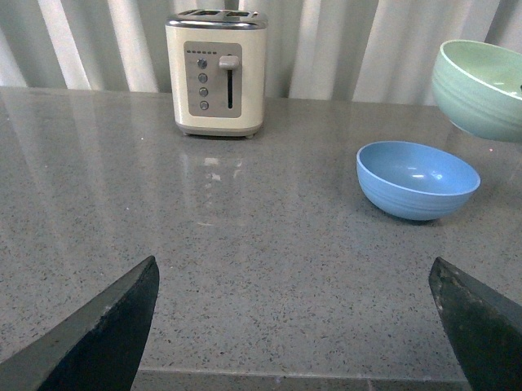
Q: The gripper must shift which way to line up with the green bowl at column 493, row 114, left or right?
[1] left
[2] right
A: [2] right
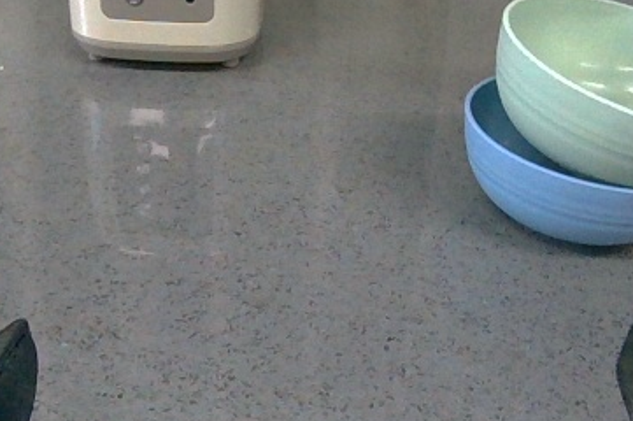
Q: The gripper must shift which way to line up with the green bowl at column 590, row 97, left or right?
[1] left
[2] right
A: [2] right
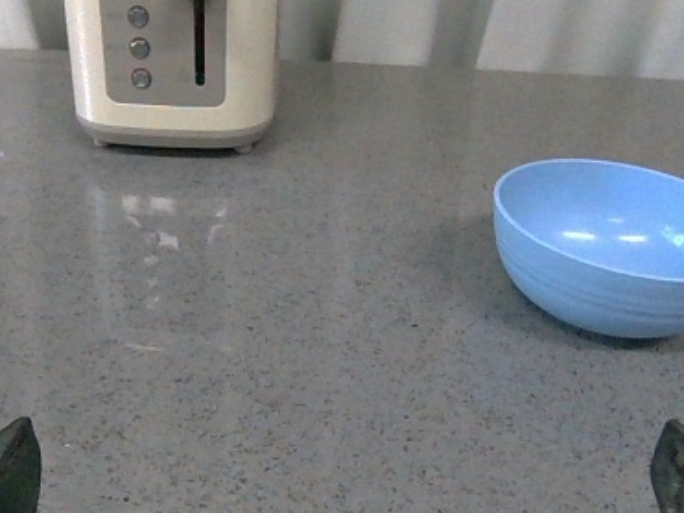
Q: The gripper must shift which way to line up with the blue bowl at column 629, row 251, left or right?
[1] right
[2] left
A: [1] right
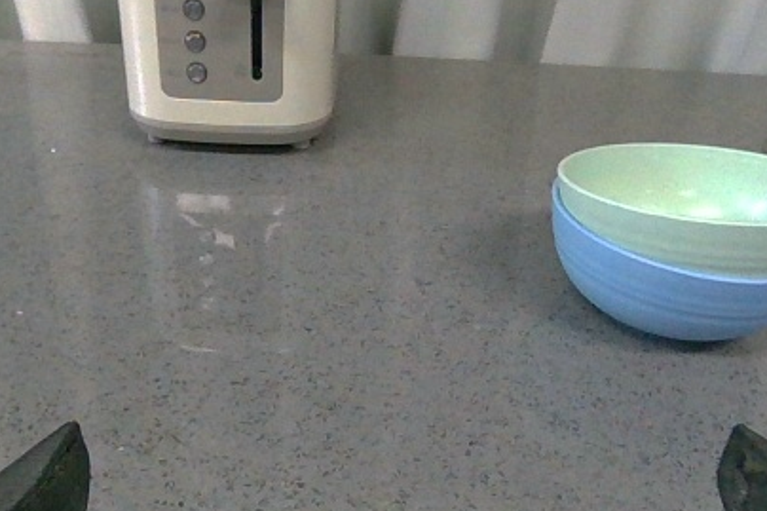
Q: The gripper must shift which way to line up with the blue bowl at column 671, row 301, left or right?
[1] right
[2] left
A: [1] right
